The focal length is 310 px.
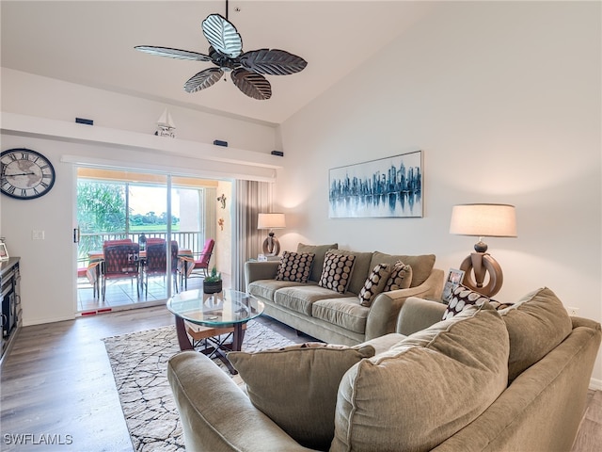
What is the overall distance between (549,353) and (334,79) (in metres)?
4.12

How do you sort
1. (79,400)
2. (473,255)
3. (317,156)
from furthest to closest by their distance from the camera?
(317,156)
(473,255)
(79,400)

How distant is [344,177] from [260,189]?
182 centimetres

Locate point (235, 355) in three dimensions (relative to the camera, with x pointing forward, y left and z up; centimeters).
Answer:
(93, 20, -39)

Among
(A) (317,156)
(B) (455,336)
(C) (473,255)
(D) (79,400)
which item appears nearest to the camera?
(B) (455,336)

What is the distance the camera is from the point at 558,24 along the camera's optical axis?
2482mm

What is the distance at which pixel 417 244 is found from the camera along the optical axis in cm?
351

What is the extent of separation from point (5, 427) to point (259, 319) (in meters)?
2.48

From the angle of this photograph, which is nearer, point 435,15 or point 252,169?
point 435,15

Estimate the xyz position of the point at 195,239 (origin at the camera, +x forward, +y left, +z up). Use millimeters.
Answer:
(5043, 1715, -221)

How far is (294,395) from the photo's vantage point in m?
0.87

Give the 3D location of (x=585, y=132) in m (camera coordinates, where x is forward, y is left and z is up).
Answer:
(2.38, -2.18, 0.72)

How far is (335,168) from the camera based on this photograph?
4480 millimetres

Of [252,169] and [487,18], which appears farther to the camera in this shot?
[252,169]

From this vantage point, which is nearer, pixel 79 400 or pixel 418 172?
pixel 79 400

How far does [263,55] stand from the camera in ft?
7.46

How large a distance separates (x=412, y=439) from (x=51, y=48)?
4.49 metres

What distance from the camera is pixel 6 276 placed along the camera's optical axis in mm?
2812

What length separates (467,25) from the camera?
3035 millimetres

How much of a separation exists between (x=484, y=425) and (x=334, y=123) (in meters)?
4.22

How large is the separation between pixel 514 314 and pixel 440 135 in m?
2.54

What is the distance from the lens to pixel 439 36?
326 centimetres

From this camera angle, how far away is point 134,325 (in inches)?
146
